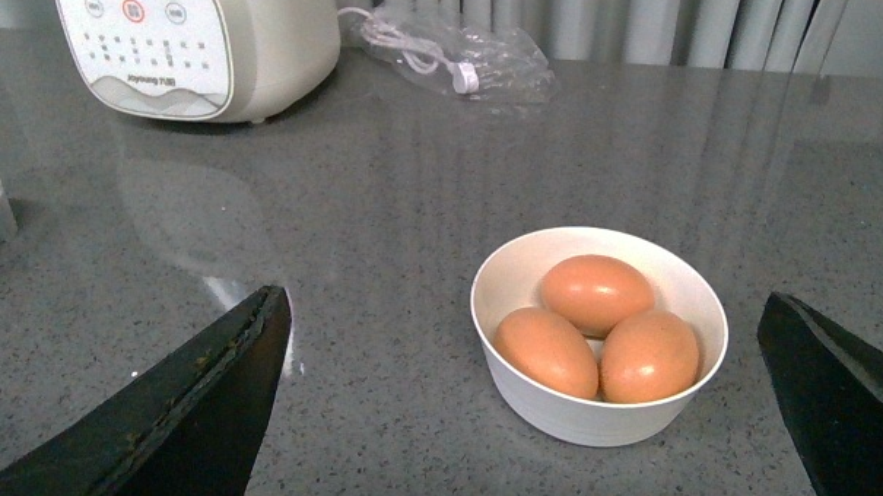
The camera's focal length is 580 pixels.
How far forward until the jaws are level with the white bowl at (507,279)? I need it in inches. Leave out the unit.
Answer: 6.4
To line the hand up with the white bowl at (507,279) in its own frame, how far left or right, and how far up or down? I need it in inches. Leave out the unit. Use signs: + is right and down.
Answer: 0.5, 5.1
